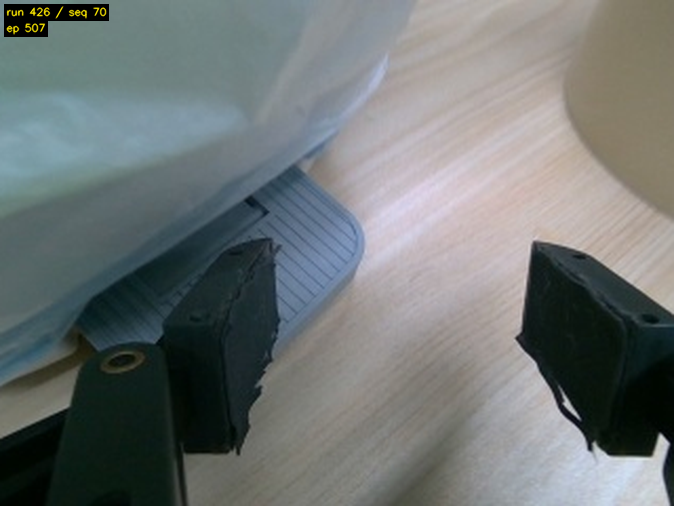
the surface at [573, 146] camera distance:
18 cm
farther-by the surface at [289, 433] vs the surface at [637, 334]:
5 cm
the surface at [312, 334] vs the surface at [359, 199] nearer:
the surface at [312, 334]
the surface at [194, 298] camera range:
8 cm
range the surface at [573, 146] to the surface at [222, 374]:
17 cm
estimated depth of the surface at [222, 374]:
7 cm
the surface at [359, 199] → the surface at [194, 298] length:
9 cm
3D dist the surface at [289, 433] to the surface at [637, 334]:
8 cm
